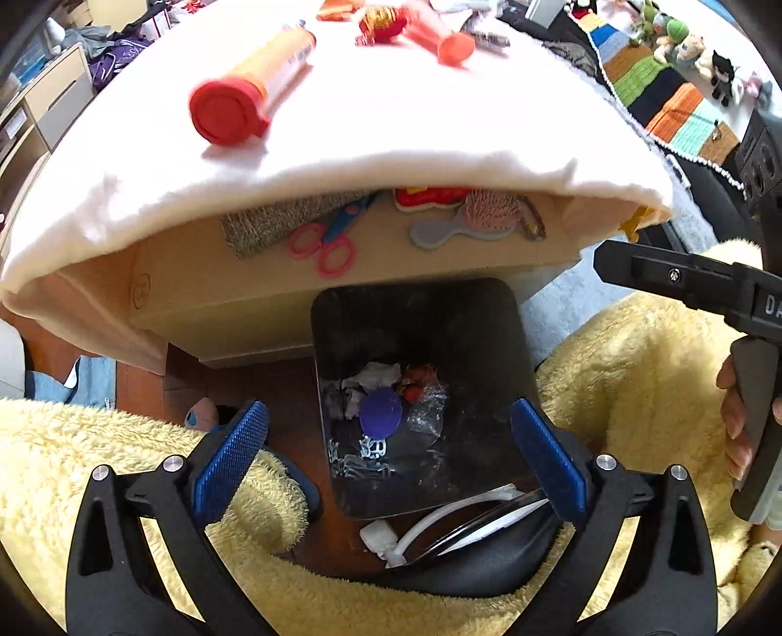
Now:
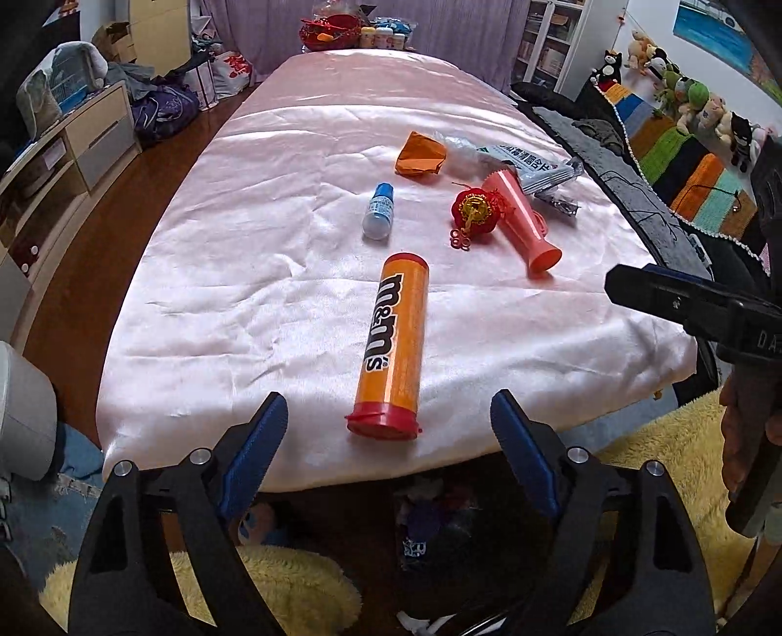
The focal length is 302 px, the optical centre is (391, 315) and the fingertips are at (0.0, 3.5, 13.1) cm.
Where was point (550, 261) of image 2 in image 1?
[459, 50]
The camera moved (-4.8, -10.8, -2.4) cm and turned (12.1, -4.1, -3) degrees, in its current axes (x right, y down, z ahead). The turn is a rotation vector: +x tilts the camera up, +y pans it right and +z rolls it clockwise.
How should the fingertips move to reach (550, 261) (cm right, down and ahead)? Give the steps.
Same point in image 1: (459, 50)
Lens distortion: too large to triangulate
Depth ≈ 19.7 cm
Right of the camera ≈ 11.6 cm
Down from the camera ≈ -3.9 cm
Offset = (right, down, depth) - fingertips = (11.6, -3.9, 19.7) - (0.0, 3.5, 13.1) = (11.6, -7.4, 6.6) cm
Is that point where the fingertips would close? no
